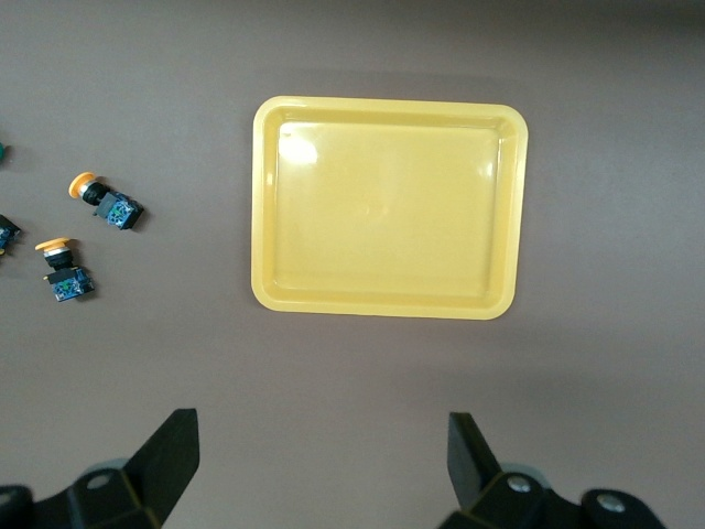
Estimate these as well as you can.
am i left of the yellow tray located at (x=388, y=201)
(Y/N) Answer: Y
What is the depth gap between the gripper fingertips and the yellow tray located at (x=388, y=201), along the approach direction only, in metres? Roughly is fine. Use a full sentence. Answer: The approach-axis offset between the TCP and the yellow tray located at (x=388, y=201) is 0.41 m.
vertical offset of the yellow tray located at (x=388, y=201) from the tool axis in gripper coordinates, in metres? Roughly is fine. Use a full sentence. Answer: The up/down offset of the yellow tray located at (x=388, y=201) from the tool axis, in the gripper's frame, is 0.10 m up.
